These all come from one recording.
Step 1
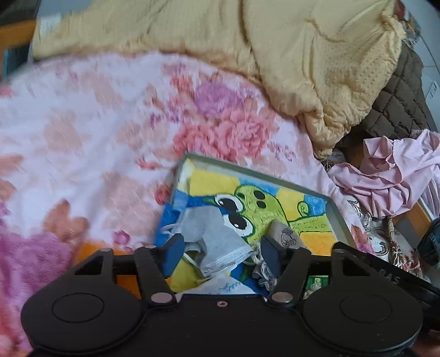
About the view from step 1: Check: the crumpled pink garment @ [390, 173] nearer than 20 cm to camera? no
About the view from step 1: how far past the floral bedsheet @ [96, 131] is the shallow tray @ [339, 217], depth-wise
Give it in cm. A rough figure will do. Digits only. 13
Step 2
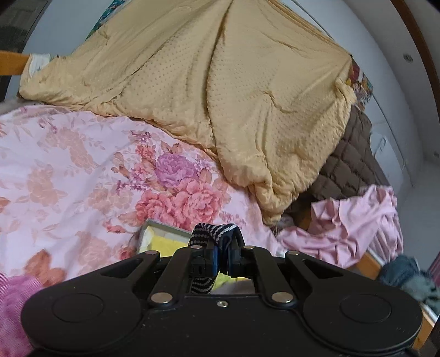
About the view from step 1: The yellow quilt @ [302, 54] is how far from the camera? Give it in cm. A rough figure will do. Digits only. 64
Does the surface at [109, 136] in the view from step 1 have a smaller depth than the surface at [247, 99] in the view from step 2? yes
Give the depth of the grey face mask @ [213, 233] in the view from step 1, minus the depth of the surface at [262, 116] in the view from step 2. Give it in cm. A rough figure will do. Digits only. -65
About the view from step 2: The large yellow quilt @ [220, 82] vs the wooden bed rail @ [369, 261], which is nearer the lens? wooden bed rail
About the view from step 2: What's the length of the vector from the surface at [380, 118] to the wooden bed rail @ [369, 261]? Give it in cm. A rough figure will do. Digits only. 161
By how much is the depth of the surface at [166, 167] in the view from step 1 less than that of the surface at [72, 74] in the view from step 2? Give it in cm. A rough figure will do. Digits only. 14
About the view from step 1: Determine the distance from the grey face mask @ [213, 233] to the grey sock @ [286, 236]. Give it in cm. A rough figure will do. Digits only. 13
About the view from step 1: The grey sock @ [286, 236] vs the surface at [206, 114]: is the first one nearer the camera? yes
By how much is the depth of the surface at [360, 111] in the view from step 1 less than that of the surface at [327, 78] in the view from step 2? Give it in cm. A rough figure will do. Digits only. 39
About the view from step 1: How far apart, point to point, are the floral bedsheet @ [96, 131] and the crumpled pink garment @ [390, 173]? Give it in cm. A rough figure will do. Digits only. 70
